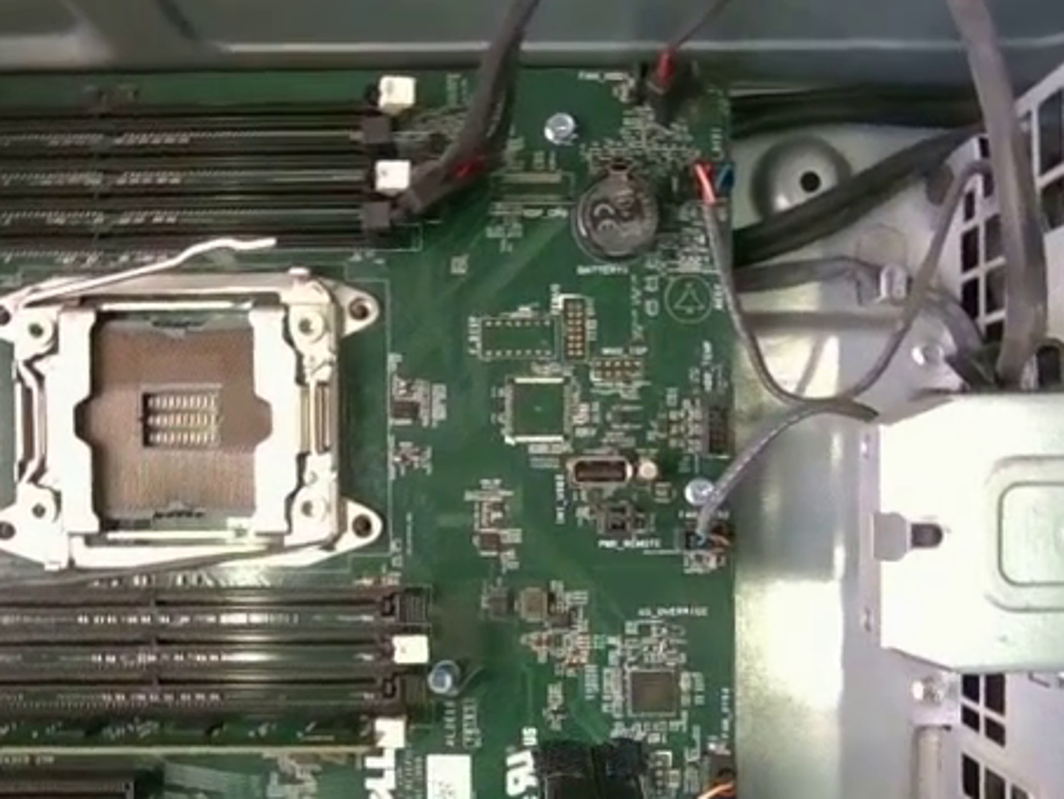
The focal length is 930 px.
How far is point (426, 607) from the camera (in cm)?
23.2
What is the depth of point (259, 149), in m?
0.235
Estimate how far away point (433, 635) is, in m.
0.241
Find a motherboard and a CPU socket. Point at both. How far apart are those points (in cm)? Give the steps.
Motherboard: at (243, 504), depth ≈ 23.8 cm
CPU socket: at (174, 393), depth ≈ 23.8 cm
Offset in the image plane ≈ 3.4 cm
Depth offset = 23.8 − 23.8 = 0.0 cm
Straight-line distance = √(offset in the image plane² + depth offset²) = √(3.4² + 0.0²) = 3.4 cm
